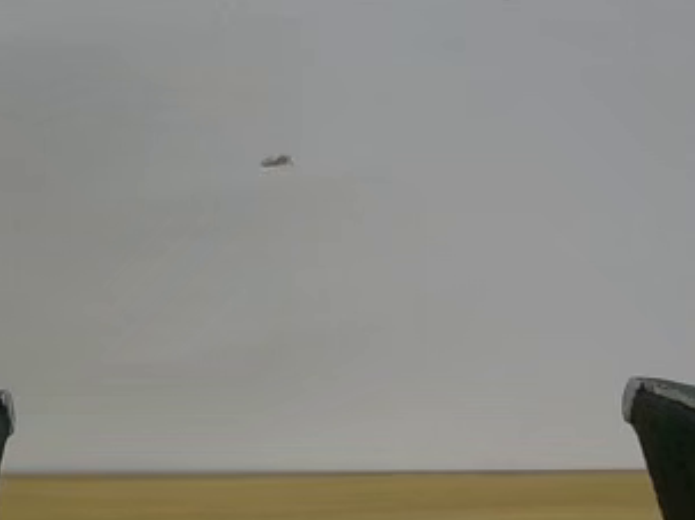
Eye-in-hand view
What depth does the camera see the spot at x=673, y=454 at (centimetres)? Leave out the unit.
9.7

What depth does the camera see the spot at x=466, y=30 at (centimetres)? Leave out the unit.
30.2

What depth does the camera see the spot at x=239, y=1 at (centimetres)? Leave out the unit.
27.1

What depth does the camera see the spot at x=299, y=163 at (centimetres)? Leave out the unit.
30.7

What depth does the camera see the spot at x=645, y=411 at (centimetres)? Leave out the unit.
10.4

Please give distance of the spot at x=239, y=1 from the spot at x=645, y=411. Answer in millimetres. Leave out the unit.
203

